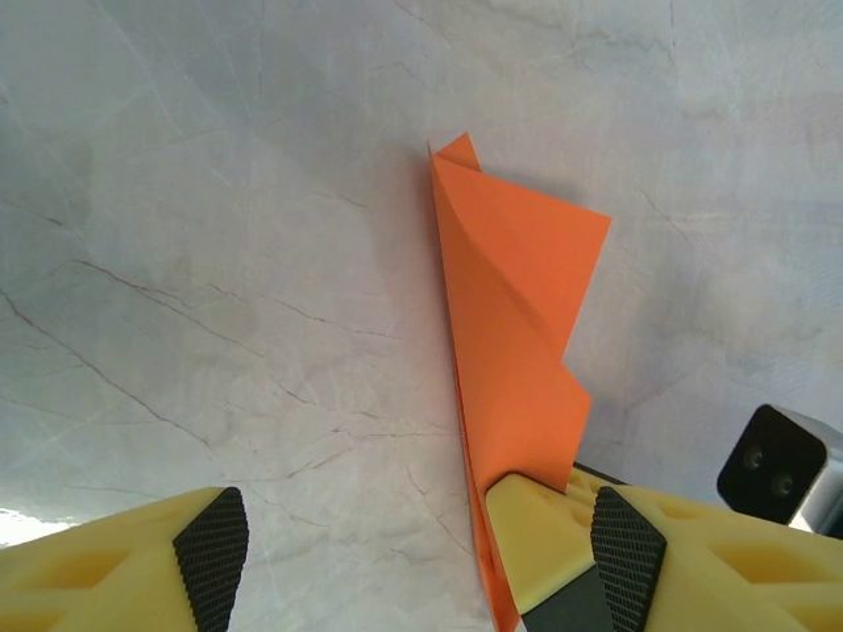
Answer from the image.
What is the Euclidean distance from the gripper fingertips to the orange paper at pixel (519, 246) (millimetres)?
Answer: about 114mm
